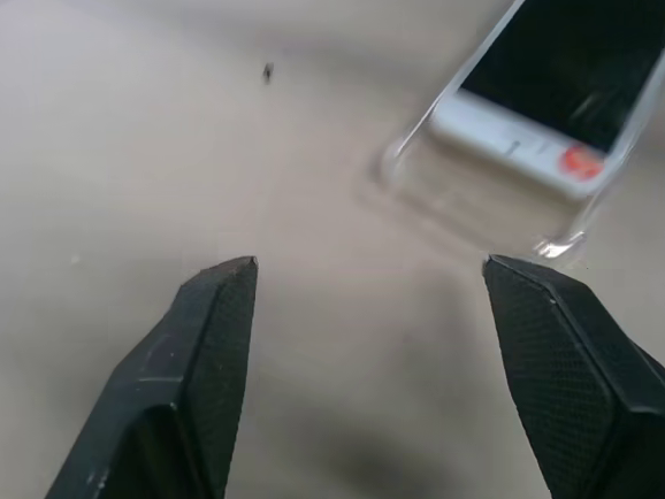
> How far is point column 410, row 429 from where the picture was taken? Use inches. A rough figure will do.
4 inches
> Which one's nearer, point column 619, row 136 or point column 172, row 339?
point column 172, row 339
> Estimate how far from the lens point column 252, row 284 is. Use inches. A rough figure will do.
4 inches
